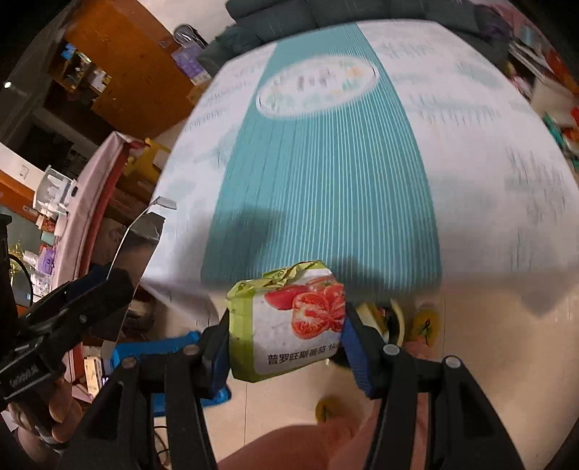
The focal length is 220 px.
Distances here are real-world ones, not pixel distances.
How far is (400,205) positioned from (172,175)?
0.35 meters

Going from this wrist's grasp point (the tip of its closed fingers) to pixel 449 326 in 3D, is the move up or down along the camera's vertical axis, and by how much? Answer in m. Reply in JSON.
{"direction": "down", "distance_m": 0.242}

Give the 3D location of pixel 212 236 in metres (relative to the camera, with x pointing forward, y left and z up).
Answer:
(0.238, 0.087, 0.014)

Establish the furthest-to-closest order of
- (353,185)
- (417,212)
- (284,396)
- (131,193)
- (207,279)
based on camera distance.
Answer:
(131,193), (284,396), (207,279), (353,185), (417,212)

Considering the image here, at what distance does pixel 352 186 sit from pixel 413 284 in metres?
0.10

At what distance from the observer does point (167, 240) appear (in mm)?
275

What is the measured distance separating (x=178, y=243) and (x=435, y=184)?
0.967 feet

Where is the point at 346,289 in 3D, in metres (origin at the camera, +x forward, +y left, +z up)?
(0.169, -0.045, -0.032)

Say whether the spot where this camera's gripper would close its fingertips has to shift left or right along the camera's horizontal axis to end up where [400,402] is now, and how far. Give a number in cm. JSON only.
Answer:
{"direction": "right", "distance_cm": 3.3}

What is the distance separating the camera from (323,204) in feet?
0.64

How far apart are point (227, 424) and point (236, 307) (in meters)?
1.12

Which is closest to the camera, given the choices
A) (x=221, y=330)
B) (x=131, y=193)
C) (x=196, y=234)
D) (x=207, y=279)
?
(x=221, y=330)

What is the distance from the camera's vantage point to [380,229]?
168 millimetres

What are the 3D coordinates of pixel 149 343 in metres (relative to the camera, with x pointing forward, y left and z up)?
(0.731, 0.589, -0.396)

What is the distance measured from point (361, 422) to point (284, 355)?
0.84 meters

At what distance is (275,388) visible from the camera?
2.578ft

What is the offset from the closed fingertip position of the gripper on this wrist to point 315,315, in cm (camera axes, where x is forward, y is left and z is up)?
(-3.0, -1.1, 0.6)

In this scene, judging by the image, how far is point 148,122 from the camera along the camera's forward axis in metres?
1.96

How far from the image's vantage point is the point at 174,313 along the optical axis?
3.684ft

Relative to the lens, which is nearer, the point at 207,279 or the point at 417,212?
the point at 417,212

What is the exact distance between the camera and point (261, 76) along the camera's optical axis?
34.7 centimetres

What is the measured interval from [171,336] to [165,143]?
2056 mm

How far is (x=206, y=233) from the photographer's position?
0.24m

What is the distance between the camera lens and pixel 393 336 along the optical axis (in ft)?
1.82

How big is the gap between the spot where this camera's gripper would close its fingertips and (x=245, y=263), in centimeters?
9.3

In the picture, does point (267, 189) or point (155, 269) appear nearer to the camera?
point (267, 189)

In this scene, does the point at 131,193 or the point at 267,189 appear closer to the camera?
the point at 267,189
